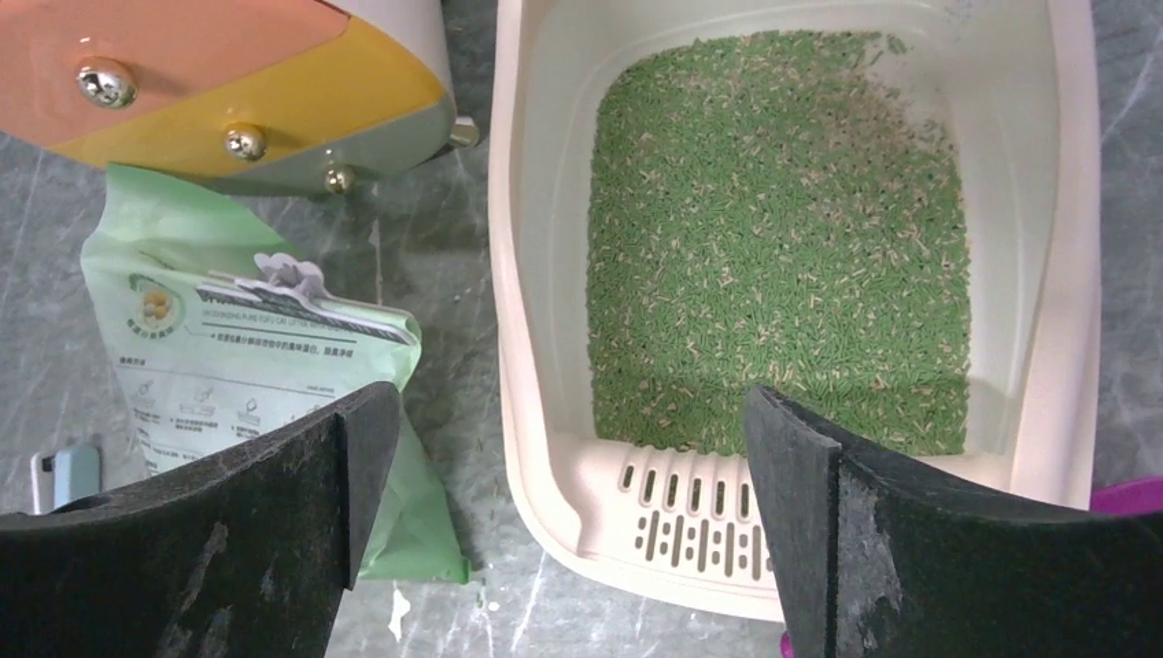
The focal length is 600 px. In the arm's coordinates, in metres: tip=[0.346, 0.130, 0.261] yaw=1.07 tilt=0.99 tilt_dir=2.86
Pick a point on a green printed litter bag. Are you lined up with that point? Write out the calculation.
Green printed litter bag: pixel (236, 346)
Spot straight below the gripper: (704, 384)
Gap right in the picture: about -0.282 m
Gap up in the picture: about 0.025 m
Picture right, in the arm's axes = (cos(yaw), sin(yaw)) = (cos(1.07), sin(1.07)) = (0.480, 0.877)
Picture up, in the arm's axes = (-sin(yaw), cos(yaw)) = (-0.877, 0.480)
Move = gap right * picture right + gap up * picture up = -0.282 * (0.480, 0.877) + 0.025 * (-0.877, 0.480) = (-0.157, -0.235) m
New position = tip + move = (0.346, 0.130) + (-0.157, -0.235) = (0.189, -0.105) m
Length of the move = sqrt((-0.157)^2 + (-0.235)^2) = 0.283 m
Lined up (within 0.02 m)? 0.283 >= 0.02, so no
